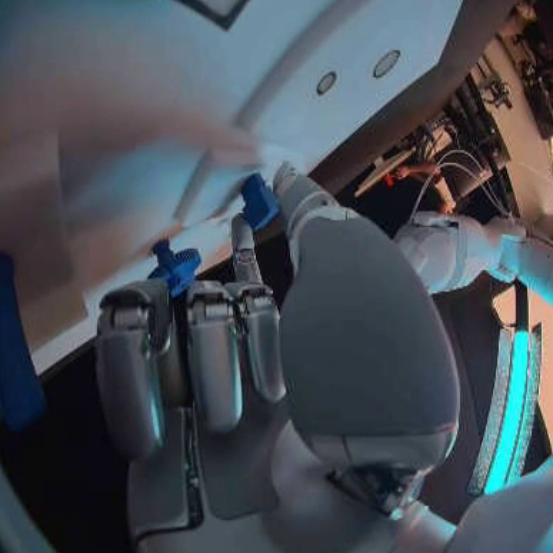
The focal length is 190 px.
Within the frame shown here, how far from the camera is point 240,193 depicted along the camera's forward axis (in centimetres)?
13.9

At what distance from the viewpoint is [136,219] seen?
88 mm

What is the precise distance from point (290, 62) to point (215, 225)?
5.49 inches

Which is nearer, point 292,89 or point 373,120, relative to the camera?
point 292,89

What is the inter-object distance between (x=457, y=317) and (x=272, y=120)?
260.6 cm

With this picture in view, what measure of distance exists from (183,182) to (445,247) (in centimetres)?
29.7

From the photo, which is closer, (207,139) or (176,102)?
(176,102)

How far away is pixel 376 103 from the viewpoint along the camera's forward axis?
0.135m

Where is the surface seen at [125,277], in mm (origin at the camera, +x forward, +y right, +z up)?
(127, -121, -3)

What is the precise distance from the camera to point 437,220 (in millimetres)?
214

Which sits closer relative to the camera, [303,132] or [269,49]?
[269,49]

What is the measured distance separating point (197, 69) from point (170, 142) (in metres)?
0.028

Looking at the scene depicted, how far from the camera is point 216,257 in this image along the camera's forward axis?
298mm

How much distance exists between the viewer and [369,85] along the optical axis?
9.7 cm

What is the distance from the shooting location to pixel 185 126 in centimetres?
6.3

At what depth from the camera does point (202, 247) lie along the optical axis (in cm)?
20.8

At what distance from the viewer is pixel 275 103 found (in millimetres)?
75

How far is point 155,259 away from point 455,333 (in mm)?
2599

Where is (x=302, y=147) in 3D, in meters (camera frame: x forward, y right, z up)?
(0.139, 0.020, 0.082)

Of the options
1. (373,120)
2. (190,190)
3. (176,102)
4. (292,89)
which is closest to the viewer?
(176,102)

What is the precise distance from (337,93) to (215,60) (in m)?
0.081

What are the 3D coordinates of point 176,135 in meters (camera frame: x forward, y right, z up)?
(0.064, -0.042, 0.045)

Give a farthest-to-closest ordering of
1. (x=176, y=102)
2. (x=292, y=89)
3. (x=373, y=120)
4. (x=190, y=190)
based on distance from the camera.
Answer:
(x=373, y=120)
(x=190, y=190)
(x=292, y=89)
(x=176, y=102)
